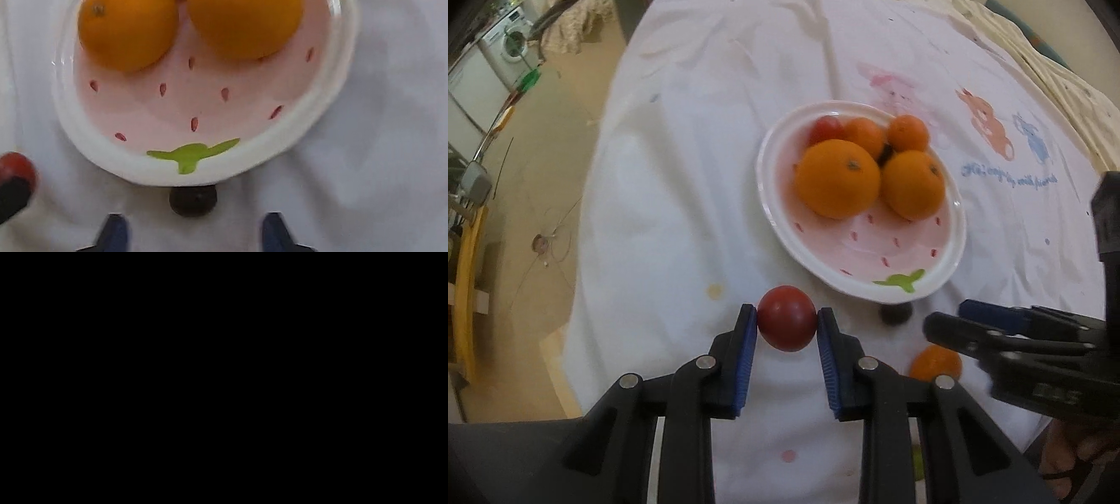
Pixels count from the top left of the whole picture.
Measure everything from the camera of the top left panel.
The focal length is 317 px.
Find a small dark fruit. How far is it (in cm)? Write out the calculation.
Position in the image: (193, 200)
Edge pixels: (169, 203), (216, 200)
Apparent size = sqrt((216 - 169)**2 + (203 - 200)**2) = 47 px
True size ~ 2.6 cm
Depth = focal length * true size / apparent size = 317 * 2.6 / 47 = 17.5 cm
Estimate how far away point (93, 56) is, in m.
0.179
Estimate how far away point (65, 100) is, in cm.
19.6
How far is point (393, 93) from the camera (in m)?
0.135
